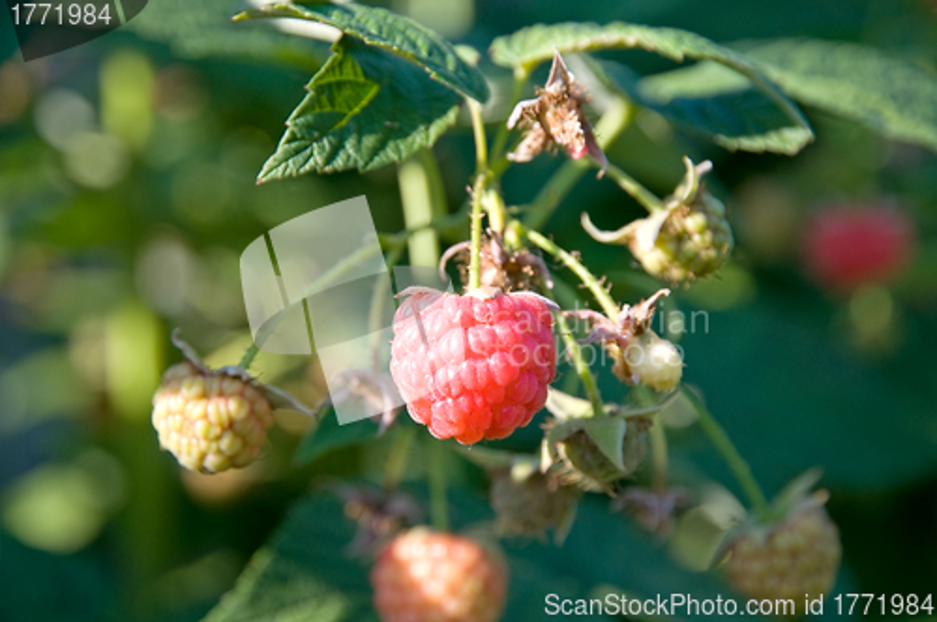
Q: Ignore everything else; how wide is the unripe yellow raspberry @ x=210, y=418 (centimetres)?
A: Roughly 1.4 centimetres
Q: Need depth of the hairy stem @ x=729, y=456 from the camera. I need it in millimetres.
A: Roughly 179 millimetres
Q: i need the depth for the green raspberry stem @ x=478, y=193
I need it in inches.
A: Roughly 5.6 inches
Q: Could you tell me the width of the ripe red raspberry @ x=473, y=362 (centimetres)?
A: Roughly 1.8 centimetres
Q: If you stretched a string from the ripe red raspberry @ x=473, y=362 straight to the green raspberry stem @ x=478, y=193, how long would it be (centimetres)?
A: Roughly 1.9 centimetres
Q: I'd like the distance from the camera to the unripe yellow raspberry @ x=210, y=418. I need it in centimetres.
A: Roughly 15.5 centimetres
